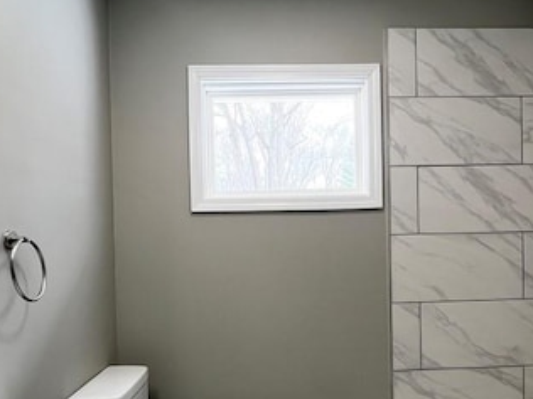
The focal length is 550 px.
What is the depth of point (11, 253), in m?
1.478
